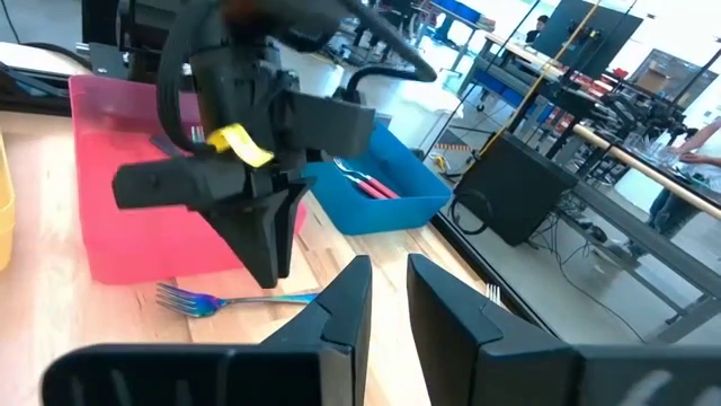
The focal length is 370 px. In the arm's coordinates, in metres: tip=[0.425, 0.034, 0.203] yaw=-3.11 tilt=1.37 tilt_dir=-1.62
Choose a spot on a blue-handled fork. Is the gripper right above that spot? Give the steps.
Blue-handled fork: at (231, 301)
Spot straight below the gripper: below the image
Error right in the image ≈ -0.051 m
Error up in the image ≈ 0.147 m
Image right, in the arm's axes = (cos(yaw), sin(yaw)) = (cos(-3.11), sin(-3.11)) = (-1.000, -0.032)
Image up, in the arm's axes = (-sin(yaw), cos(yaw)) = (0.032, -1.000)
Move = error right * image right + error up * image up = -0.051 * (-1.000, -0.032) + 0.147 * (0.032, -1.000) = (0.056, -0.145) m
Goal = tip + move = (0.425, 0.034) + (0.056, -0.145) = (0.481, -0.111) m
Length of the move = sqrt(0.056^2 + (-0.145)^2) = 0.155 m
Lined up (within 0.02 m)? 0.155 >= 0.02, so no
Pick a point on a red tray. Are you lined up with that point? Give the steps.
Red tray: at (124, 243)
Spot straight below the gripper: below the image
Error right in the image ≈ -0.137 m
Error up in the image ≈ 0.130 m
Image right, in the arm's axes = (cos(yaw), sin(yaw)) = (cos(-3.11), sin(-3.11)) = (-1.000, -0.032)
Image up, in the arm's axes = (-sin(yaw), cos(yaw)) = (0.032, -1.000)
Move = error right * image right + error up * image up = -0.137 * (-1.000, -0.032) + 0.130 * (0.032, -1.000) = (0.141, -0.126) m
Goal = tip + move = (0.425, 0.034) + (0.141, -0.126) = (0.566, -0.092) m
Length of the move = sqrt(0.141^2 + (-0.126)^2) = 0.189 m
Lined up (within 0.02 m)? 0.189 >= 0.02, so no
